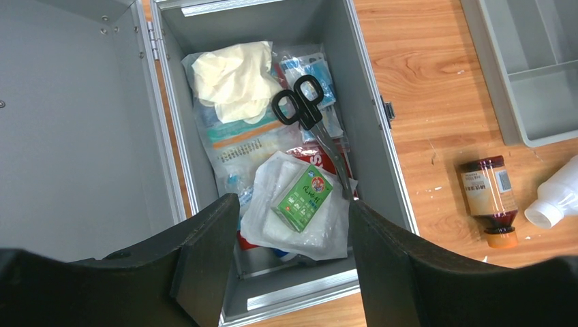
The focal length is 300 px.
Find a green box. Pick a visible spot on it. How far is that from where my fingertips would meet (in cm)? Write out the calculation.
Where the fingertips would meet: at (292, 203), depth ≈ 14.9 cm
Green box: at (302, 198), depth ≈ 26.8 cm
Forward = object depth - fingertip depth = 26.8 - 14.9 = 11.9 cm
Right of the fingertips ≈ 0.9 cm
Down from the fingertips ≈ 1.0 cm
Straight-line distance = √(forward² + right² + down²) = √(11.9² + 0.9² + 1.0²) = 12.0 cm
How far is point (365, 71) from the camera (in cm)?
23.4
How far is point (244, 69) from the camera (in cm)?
28.2
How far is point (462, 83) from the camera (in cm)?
36.7
